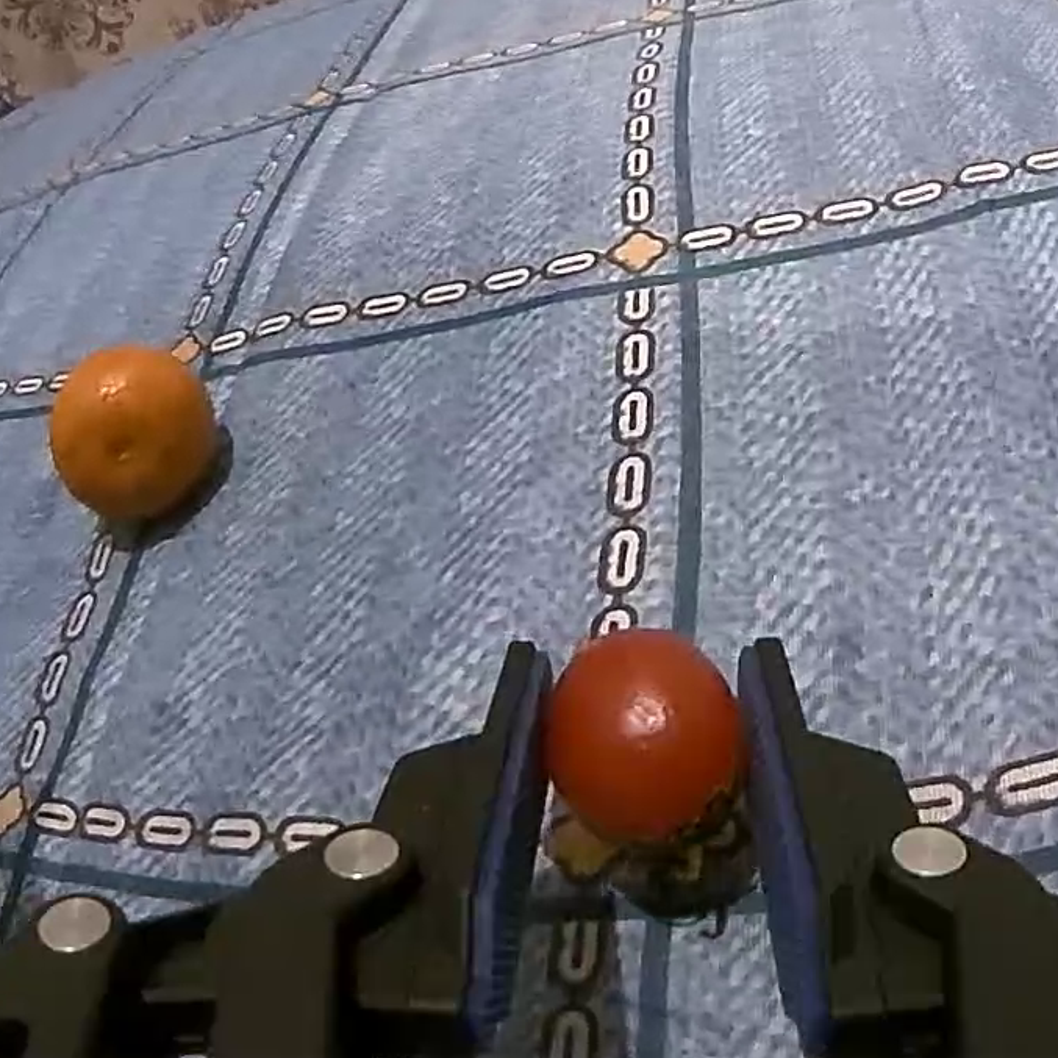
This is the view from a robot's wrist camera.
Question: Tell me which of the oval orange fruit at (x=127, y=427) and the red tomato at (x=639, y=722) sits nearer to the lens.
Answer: red tomato

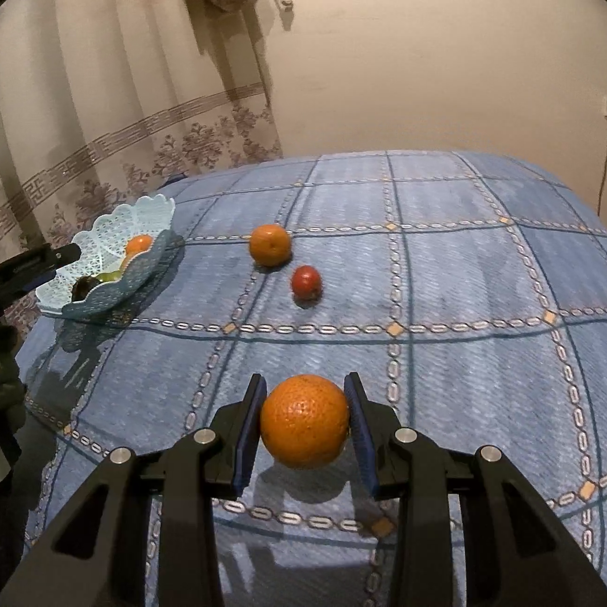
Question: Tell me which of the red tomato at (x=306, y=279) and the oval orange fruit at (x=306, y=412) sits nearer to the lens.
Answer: oval orange fruit

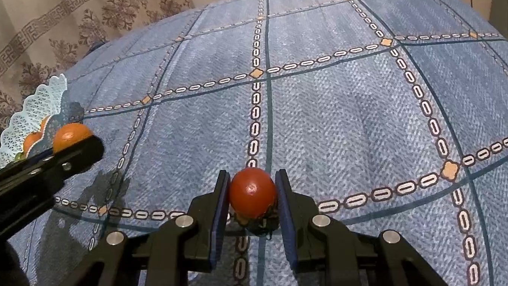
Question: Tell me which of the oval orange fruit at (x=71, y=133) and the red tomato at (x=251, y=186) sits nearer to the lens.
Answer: red tomato

